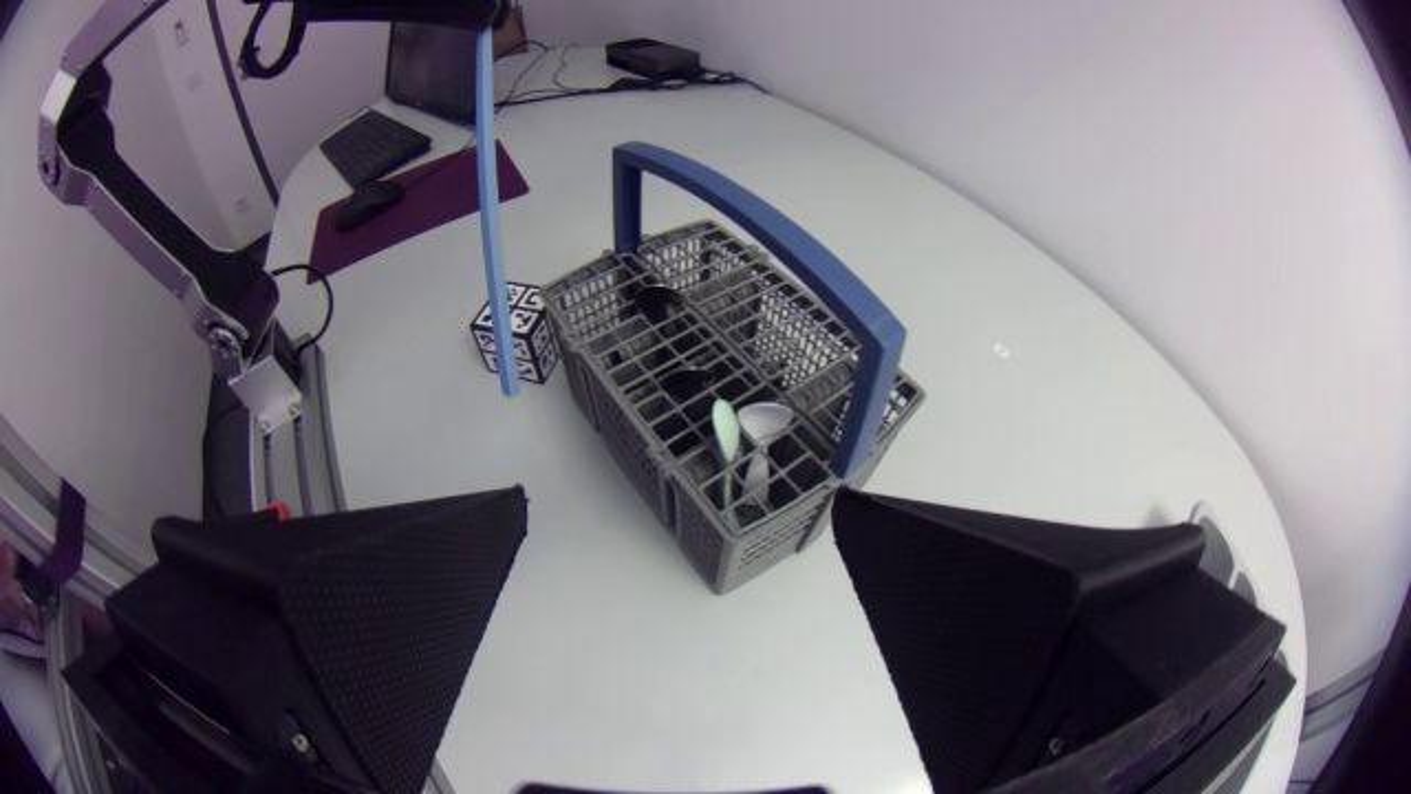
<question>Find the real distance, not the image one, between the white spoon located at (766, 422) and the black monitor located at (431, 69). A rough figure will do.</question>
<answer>About 113 cm.</answer>
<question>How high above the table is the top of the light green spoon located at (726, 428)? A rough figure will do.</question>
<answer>About 15 cm.</answer>
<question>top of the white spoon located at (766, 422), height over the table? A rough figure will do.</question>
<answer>About 14 cm.</answer>
